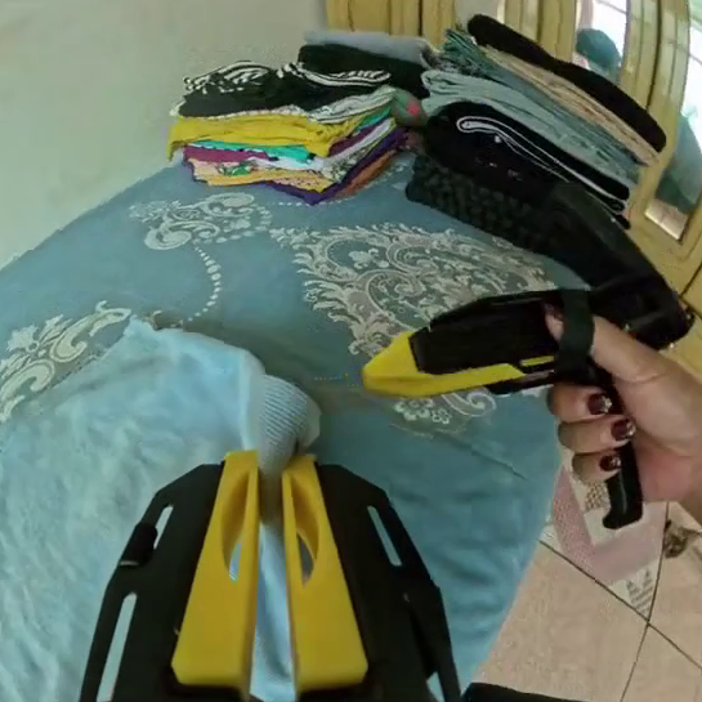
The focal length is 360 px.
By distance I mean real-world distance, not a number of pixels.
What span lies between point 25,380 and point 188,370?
25.9 centimetres

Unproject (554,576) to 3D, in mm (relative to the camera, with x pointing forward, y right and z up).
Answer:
(770, 576, -531)

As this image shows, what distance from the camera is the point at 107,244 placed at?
1.961 ft

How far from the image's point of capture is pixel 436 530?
27.5cm

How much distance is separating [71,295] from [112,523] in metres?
0.433

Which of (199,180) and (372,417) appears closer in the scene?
(372,417)

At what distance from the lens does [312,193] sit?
699mm

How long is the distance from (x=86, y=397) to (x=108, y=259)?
1.108 ft

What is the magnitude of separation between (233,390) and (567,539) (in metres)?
0.999

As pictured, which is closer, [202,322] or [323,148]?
[202,322]

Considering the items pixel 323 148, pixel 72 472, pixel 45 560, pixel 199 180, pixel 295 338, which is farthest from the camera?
pixel 199 180

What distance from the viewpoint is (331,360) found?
40.7cm

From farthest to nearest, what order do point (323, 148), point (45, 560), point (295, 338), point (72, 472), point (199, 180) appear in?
point (199, 180)
point (323, 148)
point (295, 338)
point (72, 472)
point (45, 560)

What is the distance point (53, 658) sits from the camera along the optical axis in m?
0.136

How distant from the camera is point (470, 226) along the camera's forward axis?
692 millimetres

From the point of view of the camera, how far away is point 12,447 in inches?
10.91

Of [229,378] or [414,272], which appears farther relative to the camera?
[414,272]

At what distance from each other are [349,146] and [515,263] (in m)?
0.363

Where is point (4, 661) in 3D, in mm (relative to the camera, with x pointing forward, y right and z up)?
(121, -277, -230)

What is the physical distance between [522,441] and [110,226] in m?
0.814

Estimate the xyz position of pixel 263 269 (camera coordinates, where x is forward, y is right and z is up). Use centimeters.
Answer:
(52.8, -12.2, 12.2)

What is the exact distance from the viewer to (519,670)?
1.992 ft

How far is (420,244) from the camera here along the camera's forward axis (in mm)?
612
